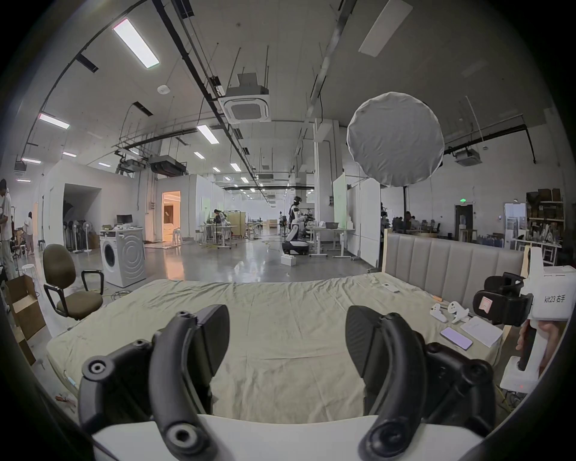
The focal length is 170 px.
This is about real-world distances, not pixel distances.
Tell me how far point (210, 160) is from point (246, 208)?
9.768 ft

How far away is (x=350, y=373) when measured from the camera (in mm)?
386

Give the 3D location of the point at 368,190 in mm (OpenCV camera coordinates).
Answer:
(1649, -843, 3194)

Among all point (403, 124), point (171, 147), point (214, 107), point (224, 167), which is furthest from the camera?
point (224, 167)

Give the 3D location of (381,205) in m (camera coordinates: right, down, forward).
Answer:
(1.675, -0.457, 2.756)

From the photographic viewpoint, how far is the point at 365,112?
40.44 inches

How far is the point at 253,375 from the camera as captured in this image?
1.283ft

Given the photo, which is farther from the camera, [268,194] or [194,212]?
[268,194]

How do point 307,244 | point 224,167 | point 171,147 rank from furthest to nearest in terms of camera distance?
point 224,167 → point 171,147 → point 307,244

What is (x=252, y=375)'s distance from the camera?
15.40 inches

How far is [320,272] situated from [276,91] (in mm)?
5608

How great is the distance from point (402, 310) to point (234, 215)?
7267 mm

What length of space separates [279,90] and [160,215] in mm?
6802

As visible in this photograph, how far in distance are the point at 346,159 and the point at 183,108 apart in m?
6.650

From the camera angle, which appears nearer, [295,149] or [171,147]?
[171,147]

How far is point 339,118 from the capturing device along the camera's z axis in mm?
5650

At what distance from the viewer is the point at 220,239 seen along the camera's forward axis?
6.253 m

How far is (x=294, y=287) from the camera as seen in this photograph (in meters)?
1.148

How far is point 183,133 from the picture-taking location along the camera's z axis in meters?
4.034

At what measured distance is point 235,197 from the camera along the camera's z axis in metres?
7.684

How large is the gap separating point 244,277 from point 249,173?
20.605 feet

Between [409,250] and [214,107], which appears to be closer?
[409,250]

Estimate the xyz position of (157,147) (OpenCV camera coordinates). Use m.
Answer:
(-5.771, -3.699, 5.527)
